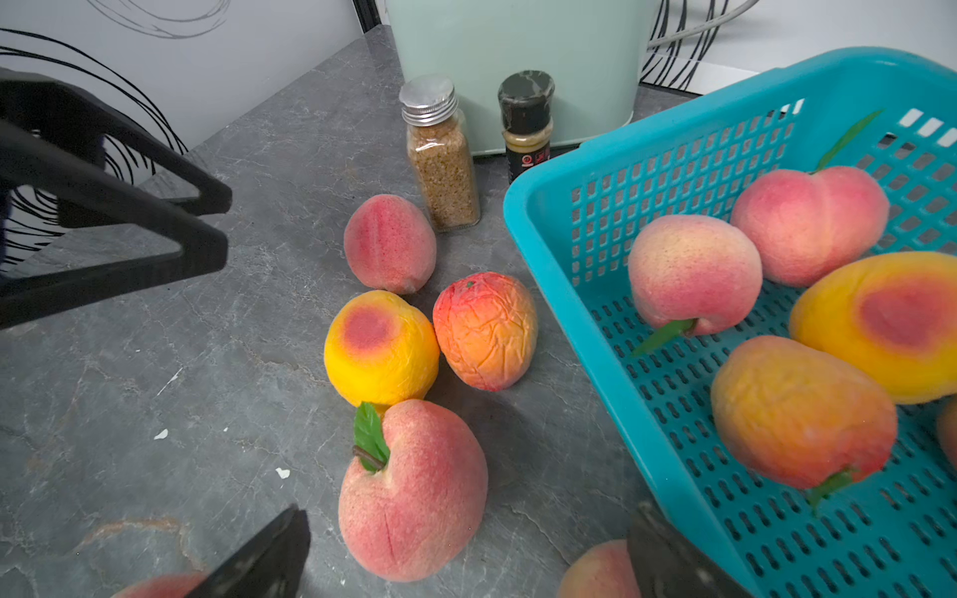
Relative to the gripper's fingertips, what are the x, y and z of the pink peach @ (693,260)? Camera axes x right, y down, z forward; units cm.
[12.6, -7.0, 9.3]
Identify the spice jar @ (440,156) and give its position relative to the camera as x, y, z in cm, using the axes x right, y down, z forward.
[-2.2, -10.3, 26.3]
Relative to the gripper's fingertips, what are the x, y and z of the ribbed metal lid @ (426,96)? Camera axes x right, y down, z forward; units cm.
[-3.1, -18.6, 14.6]
